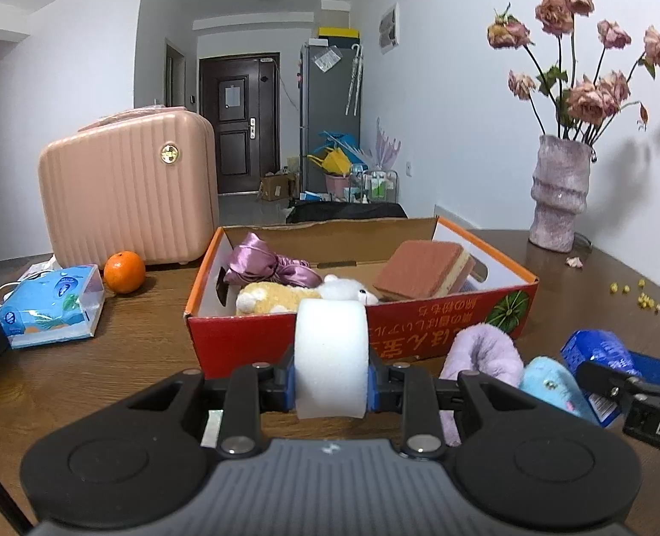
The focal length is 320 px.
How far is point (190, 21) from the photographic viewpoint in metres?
2.929

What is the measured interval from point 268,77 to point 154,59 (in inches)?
80.17

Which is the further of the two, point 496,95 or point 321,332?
point 496,95

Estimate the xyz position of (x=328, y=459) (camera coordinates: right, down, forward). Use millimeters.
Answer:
(0, 38, 55)

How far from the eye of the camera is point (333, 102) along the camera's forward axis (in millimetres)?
2667

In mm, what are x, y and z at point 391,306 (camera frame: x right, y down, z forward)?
(47, 29, 237)

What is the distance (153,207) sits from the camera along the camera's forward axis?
0.402 m

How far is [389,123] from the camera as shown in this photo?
2080 millimetres

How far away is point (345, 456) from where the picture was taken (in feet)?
0.182

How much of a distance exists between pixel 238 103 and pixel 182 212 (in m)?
4.374

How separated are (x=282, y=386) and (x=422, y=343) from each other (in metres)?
0.192

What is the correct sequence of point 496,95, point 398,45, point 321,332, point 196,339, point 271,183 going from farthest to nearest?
point 271,183 → point 398,45 → point 496,95 → point 196,339 → point 321,332

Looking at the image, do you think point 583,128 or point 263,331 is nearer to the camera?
point 263,331

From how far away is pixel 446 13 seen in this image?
108.8 centimetres

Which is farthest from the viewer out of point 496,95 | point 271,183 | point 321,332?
point 271,183

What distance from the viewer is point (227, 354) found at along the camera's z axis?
0.752 ft

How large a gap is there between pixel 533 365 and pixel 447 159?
4.491 ft

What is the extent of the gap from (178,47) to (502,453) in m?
4.149

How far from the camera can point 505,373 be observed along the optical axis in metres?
0.182

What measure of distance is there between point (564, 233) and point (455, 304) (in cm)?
48.3

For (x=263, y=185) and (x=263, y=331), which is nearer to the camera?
(x=263, y=331)

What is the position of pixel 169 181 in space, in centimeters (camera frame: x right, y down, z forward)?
(-22.3, -12.1, 39.3)

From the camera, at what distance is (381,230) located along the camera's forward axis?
0.455 meters
